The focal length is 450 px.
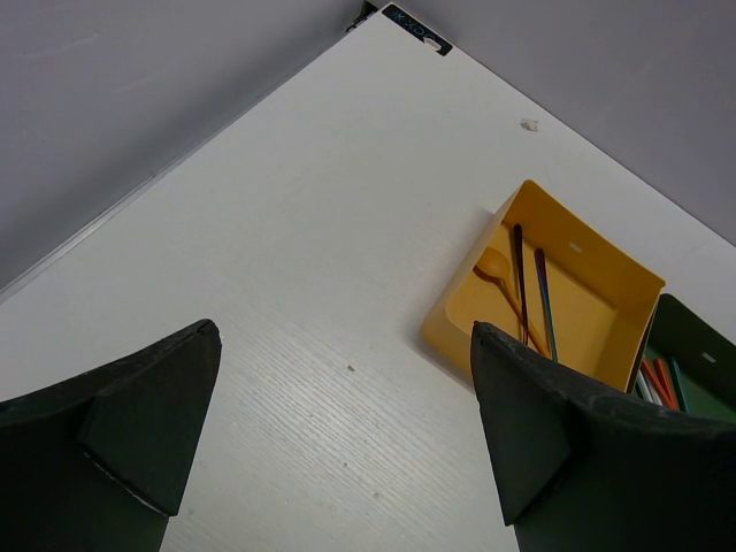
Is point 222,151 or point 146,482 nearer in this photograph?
point 146,482

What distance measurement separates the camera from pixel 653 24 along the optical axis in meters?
0.509

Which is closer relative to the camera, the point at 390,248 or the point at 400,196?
the point at 390,248

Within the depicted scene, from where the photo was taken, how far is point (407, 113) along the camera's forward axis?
561mm

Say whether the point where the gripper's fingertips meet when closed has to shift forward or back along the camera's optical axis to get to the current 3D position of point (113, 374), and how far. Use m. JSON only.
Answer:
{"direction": "back", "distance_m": 0.054}

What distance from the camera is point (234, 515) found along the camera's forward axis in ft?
1.080

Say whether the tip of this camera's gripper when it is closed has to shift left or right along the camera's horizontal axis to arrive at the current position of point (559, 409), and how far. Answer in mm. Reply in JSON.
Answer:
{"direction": "right", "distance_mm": 42}

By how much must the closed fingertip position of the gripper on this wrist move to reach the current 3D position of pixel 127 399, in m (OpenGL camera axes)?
(-0.042, -0.007, 0.058)

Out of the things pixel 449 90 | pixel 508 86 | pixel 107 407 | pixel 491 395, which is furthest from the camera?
pixel 508 86

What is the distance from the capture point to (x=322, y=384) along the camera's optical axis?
38.8 cm

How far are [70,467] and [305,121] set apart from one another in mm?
484

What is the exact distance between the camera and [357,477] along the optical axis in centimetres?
36.4

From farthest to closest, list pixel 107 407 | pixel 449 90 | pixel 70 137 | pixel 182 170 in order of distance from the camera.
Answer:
1. pixel 449 90
2. pixel 182 170
3. pixel 70 137
4. pixel 107 407

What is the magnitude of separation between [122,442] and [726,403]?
628 mm

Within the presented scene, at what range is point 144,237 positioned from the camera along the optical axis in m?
0.400

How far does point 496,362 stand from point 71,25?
0.347 m

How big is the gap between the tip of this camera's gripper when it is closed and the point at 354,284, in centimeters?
28.9

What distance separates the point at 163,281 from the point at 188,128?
0.176 meters

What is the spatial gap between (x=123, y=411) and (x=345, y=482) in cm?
30.4

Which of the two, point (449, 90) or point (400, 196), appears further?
point (449, 90)

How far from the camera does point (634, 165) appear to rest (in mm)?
634

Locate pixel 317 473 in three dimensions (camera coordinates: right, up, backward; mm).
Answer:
(-33, -153, -357)

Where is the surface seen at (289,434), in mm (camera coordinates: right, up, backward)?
(-57, -124, -364)

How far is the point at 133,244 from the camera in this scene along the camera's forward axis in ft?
1.296

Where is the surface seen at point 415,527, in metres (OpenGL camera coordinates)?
(0.045, -0.198, -0.359)

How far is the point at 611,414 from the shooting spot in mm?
72

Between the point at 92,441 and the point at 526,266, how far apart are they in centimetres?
49.0
